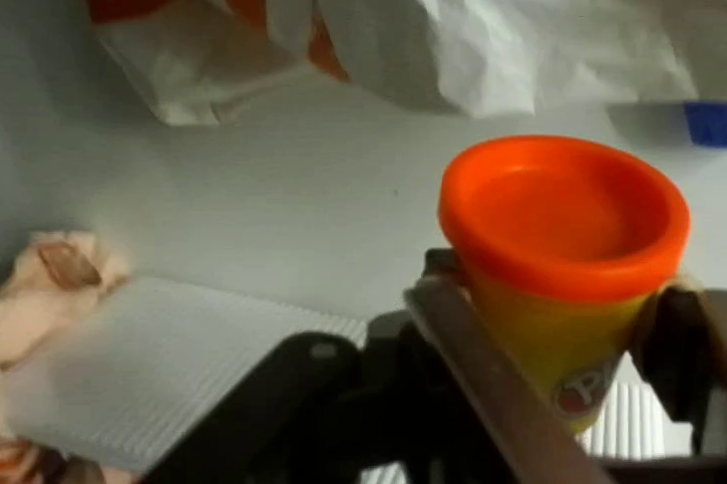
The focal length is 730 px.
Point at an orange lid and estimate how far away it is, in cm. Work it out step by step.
Position in the image: (562, 213)
Edge pixels: (440, 193), (685, 243)
Size in the image = sqrt((685 - 440)^2 + (243 - 193)^2) = 250 px
True size: about 4.8 cm
Distance from the camera = focal length * true size / size in the image = 730 * 4.8 / 250 = 14.0 cm
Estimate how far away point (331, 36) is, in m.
0.28
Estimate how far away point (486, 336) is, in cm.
11.6
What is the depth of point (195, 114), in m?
0.39
